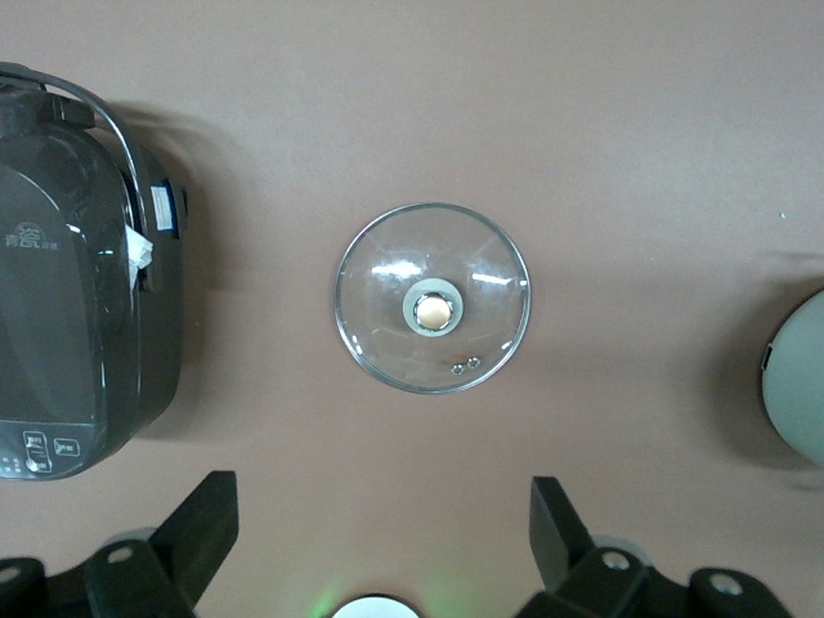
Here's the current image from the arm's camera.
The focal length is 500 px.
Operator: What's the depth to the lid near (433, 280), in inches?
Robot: 23.5 inches
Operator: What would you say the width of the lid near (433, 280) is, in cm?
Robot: 24.0 centimetres
